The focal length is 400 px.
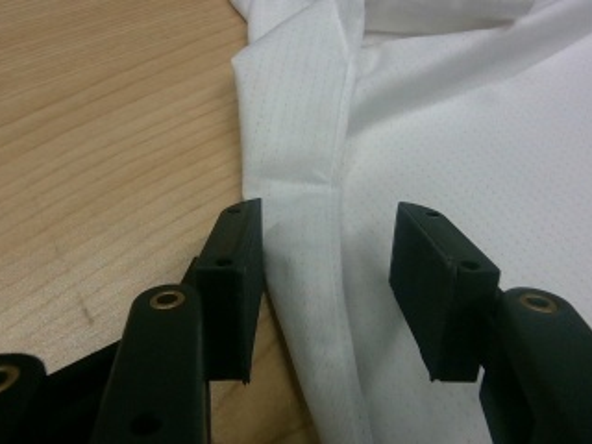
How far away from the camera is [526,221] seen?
127mm

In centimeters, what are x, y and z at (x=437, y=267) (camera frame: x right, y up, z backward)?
(2.6, -0.8, -7.4)

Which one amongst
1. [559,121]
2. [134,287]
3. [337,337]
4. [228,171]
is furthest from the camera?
[559,121]

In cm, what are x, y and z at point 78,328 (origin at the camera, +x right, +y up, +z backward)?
(-5.5, -2.7, -10.1)

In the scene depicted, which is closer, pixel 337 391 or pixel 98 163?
pixel 337 391

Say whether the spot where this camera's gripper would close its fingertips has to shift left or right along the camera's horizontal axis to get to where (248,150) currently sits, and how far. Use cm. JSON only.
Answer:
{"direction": "left", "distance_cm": 2.3}

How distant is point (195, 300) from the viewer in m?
0.069

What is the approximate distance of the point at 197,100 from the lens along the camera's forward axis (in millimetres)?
142

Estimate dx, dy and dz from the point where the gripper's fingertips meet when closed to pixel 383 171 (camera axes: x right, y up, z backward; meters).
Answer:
(0.020, 0.024, -0.018)

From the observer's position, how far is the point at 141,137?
13.2 cm

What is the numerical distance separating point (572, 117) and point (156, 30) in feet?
0.541

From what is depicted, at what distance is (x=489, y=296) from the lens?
6.9 cm

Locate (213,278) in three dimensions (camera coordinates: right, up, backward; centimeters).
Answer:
(-1.5, -1.0, -7.1)

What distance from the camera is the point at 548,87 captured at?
0.158 meters

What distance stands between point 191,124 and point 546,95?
136mm

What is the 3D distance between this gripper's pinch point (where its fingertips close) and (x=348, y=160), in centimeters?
3.5

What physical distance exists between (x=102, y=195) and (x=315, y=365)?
3.16 inches

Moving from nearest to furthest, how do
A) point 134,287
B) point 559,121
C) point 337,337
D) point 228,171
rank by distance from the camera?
point 337,337, point 134,287, point 228,171, point 559,121

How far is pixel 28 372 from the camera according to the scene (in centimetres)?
5.6

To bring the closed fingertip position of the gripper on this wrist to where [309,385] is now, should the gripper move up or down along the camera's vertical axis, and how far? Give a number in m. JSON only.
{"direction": "down", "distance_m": 0.030}

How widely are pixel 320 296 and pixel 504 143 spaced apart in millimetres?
97

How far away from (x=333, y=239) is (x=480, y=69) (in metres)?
0.108

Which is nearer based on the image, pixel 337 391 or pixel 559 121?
pixel 337 391

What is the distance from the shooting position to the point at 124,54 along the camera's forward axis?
15.2 cm

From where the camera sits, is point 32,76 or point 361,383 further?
point 32,76

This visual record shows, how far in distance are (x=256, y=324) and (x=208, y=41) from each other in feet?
0.387

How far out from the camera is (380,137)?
0.139 metres
